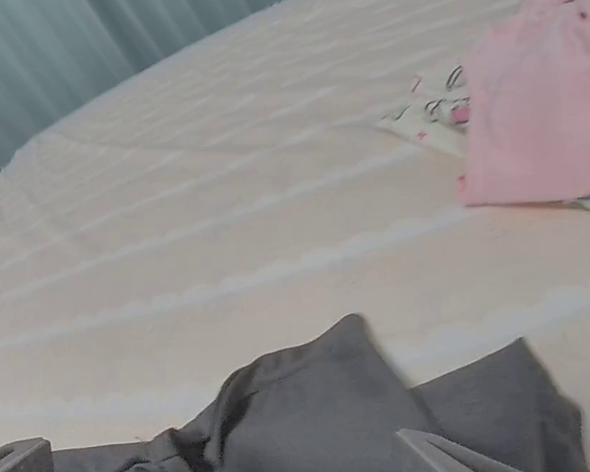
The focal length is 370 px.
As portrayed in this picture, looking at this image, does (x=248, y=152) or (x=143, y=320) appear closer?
(x=143, y=320)

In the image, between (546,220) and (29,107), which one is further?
(29,107)

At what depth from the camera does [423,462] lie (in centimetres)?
8.0

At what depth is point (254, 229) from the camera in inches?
10.89

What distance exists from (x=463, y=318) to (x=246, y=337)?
0.117 meters

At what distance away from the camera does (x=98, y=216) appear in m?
0.400

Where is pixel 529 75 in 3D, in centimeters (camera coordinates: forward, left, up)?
(21.0, -14.8, 9.8)

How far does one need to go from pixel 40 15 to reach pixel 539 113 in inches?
64.90

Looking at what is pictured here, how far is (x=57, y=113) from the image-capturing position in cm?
141.2

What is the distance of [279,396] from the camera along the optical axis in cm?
17.1

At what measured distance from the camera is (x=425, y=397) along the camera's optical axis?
14.4cm

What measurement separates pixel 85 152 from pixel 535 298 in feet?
2.347

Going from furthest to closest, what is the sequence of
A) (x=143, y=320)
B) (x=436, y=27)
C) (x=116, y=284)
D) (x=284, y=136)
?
(x=436, y=27)
(x=284, y=136)
(x=116, y=284)
(x=143, y=320)

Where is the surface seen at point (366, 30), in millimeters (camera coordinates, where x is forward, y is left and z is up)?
(498, -109, 286)

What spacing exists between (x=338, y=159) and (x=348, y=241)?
0.091 meters

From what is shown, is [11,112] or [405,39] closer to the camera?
[405,39]

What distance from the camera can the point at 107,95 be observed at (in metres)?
1.009

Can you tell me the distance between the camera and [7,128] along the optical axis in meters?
1.416

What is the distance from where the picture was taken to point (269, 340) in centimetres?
20.3

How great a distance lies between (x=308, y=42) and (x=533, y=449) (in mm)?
586

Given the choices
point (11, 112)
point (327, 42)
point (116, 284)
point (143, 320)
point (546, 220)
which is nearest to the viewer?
point (546, 220)

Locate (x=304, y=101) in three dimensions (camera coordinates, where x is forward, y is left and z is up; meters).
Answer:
(0.402, -0.013, 0.146)

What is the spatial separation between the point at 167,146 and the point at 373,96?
0.264 m
